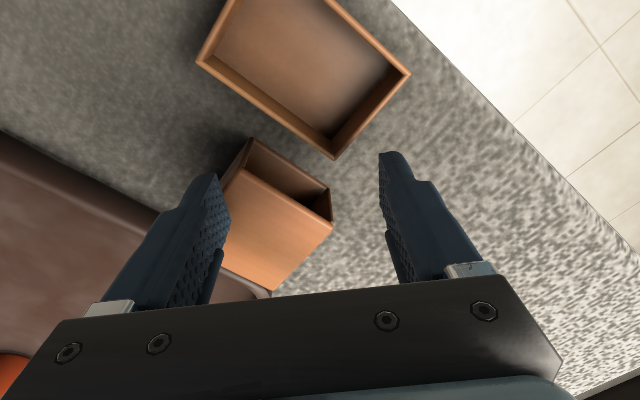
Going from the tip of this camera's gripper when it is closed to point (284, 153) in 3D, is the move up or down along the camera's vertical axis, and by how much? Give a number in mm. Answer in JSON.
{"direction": "up", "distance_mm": 23}

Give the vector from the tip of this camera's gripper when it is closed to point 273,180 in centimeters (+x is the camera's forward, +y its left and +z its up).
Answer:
(4.9, 2.0, 0.7)

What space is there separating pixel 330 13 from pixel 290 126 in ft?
0.181

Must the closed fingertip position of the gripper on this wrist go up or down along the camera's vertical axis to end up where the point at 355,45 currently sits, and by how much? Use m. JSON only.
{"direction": "up", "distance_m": 0.071}

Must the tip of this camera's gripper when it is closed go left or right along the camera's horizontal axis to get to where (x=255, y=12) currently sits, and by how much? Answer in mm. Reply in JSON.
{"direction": "left", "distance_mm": 21}

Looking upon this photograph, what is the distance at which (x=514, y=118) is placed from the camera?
938 mm

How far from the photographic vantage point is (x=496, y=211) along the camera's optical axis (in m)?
0.223

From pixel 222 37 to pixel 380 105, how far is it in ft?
0.266

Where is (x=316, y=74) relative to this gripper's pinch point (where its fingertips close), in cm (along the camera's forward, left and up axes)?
(1.2, -0.7, 5.9)

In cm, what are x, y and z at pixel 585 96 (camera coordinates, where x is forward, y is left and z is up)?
(90.9, -74.9, 29.2)

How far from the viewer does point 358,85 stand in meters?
0.169

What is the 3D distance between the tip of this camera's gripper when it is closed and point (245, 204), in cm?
3.1

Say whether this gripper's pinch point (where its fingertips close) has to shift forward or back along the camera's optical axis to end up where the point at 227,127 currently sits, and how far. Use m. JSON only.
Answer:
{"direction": "forward", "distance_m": 0.032}

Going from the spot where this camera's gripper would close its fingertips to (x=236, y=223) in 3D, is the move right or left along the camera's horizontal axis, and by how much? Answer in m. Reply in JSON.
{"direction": "left", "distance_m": 0.034}

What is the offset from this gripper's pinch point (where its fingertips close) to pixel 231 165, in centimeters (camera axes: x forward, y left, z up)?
(3.6, 4.3, 1.5)

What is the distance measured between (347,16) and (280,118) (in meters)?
0.052

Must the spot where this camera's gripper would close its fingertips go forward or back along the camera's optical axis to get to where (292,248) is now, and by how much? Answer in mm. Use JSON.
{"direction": "forward", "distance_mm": 25}

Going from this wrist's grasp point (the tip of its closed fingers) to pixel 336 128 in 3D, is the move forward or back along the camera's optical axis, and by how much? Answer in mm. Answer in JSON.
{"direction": "forward", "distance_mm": 28}

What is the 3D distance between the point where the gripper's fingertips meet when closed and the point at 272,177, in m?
0.053

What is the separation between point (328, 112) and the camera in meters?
0.176
